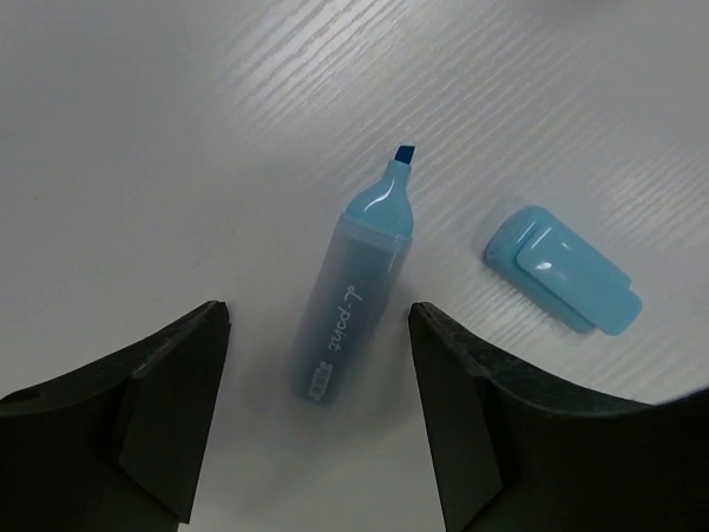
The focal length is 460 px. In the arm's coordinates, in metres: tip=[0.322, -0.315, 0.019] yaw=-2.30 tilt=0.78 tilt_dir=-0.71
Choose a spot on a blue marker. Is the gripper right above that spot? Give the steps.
Blue marker: pixel (372, 238)
Spot straight below the gripper: (316, 310)
Gap right in the picture ≈ 0.016 m
Gap up in the picture ≈ 0.024 m
Picture right, in the arm's axes = (cos(yaw), sin(yaw)) = (cos(-2.30), sin(-2.30)) = (-0.666, -0.746)
Picture up, in the arm's axes = (-sin(yaw), cos(yaw)) = (0.746, -0.666)
Move = gap right × picture right + gap up × picture up = 0.016 × (-0.666, -0.746) + 0.024 × (0.746, -0.666) = (0.007, -0.028) m
Target = tip + move = (0.322, -0.315) + (0.007, -0.028) = (0.329, -0.343) m
Distance to move = √(0.007² + (-0.028)²) = 0.029 m
Lined up (within 0.02 m)? 0.029 ≥ 0.02, so no
